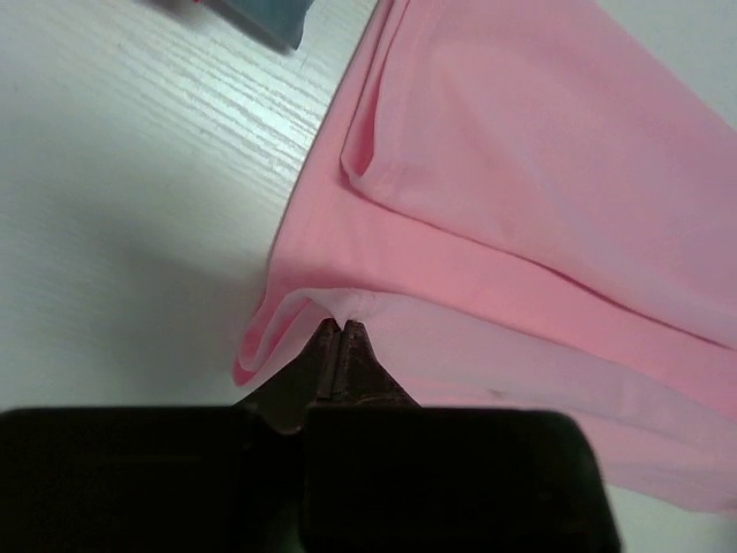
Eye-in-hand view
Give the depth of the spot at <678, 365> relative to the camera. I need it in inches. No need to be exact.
about 12 in
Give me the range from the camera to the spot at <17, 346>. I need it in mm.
about 179 mm
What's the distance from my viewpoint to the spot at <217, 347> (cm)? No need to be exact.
about 20 cm
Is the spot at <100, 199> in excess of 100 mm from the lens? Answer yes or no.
yes
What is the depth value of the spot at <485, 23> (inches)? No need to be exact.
about 8 in
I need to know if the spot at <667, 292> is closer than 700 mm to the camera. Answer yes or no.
yes
